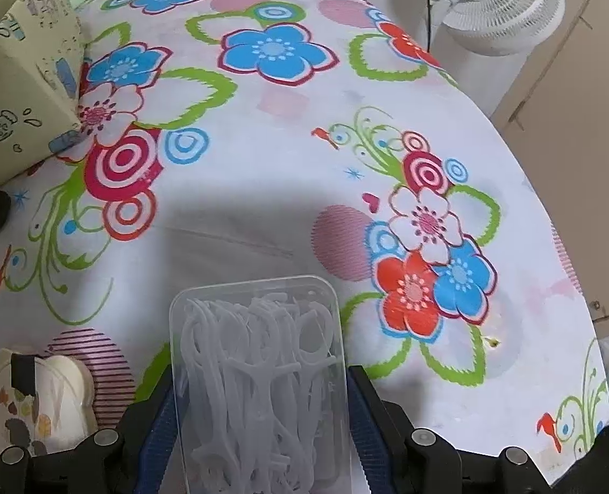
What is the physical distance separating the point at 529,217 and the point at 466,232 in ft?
0.184

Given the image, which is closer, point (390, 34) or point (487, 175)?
point (487, 175)

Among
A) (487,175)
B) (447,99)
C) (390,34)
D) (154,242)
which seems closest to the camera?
(154,242)

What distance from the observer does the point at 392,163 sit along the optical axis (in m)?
0.170

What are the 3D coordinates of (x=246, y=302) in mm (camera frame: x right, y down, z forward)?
(-20, 19, 110)

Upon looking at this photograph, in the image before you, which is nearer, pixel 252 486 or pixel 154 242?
pixel 252 486

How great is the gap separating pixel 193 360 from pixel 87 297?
0.236 feet

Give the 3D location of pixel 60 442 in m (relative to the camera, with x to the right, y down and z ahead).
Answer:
(-0.100, 0.079, 0.091)

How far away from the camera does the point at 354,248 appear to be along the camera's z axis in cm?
14.8

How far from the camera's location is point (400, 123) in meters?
0.183

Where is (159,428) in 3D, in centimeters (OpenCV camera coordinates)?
(-3.9, 4.9, 7.4)

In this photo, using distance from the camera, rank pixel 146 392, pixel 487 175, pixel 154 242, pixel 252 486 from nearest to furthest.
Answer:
pixel 252 486
pixel 146 392
pixel 154 242
pixel 487 175

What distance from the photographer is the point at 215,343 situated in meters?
0.102

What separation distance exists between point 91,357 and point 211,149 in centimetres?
11.9

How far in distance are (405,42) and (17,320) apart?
1.076ft

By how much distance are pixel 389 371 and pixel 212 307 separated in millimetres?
77

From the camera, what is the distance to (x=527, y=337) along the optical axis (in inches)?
5.49

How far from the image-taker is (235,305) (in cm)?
10.8

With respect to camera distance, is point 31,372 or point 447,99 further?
point 447,99

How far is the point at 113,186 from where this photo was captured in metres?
0.153

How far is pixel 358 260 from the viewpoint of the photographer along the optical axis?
0.146 m

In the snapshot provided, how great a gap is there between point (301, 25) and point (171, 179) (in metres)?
0.172

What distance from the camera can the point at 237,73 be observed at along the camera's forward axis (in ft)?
0.627
